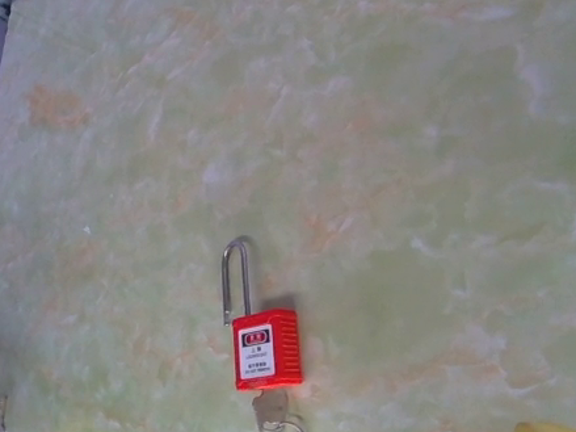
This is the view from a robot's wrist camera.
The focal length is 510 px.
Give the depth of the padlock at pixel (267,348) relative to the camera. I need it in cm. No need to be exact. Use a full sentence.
The padlock at pixel (267,348) has a depth from the camera of 30 cm.

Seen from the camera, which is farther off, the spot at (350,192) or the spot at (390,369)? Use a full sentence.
Ranking the spot at (350,192) and the spot at (390,369) by depth, the farther comes out as the spot at (350,192).

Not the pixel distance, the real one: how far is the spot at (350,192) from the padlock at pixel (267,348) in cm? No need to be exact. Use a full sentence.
Measured point to point, the spot at (350,192) and the padlock at pixel (267,348) are 11 cm apart.

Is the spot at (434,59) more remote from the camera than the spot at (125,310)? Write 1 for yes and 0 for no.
0

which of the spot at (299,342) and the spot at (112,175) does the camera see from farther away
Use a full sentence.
Between the spot at (299,342) and the spot at (112,175), the object deeper in the scene is the spot at (112,175).

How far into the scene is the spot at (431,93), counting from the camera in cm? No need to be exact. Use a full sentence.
The spot at (431,93) sits 29 cm from the camera.

